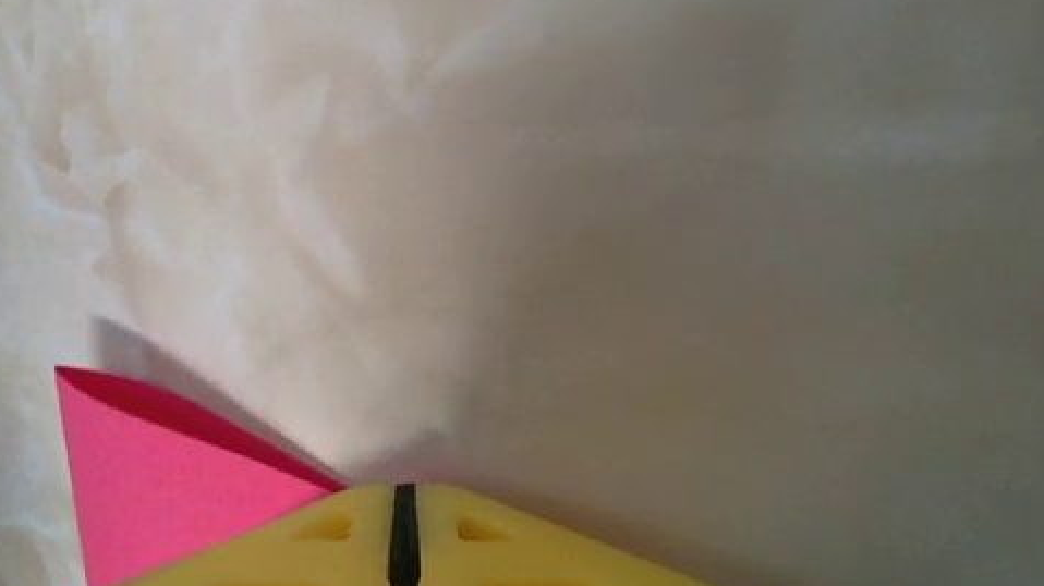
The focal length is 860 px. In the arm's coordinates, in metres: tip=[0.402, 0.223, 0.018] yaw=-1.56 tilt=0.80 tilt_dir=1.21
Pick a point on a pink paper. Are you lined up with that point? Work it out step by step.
Pink paper: pixel (173, 478)
Where the gripper would land if it went straight down: (447, 504)
Error right in the image ≈ -0.049 m
Error up in the image ≈ -0.012 m (as if seen from straight overhead; perspective puts the point's pixel above the landing spot)
Image right, in the arm's axes = (cos(yaw), sin(yaw)) = (cos(-1.56), sin(-1.56)) = (0.011, -1.000)
Image up, in the arm's axes = (-sin(yaw), cos(yaw)) = (1.000, 0.011)
Move = error right × image right + error up × image up = -0.049 × (0.011, -1.000) + (-0.012) × (1.000, 0.011) = (-0.013, 0.049) m
Goal = tip + move = (0.402, 0.223) + (-0.013, 0.049) = (0.389, 0.272) m
Distance to move = √((-0.013)² + 0.049²) = 0.051 m
Lined up (within 0.02 m)? 0.051 ≥ 0.02, so no
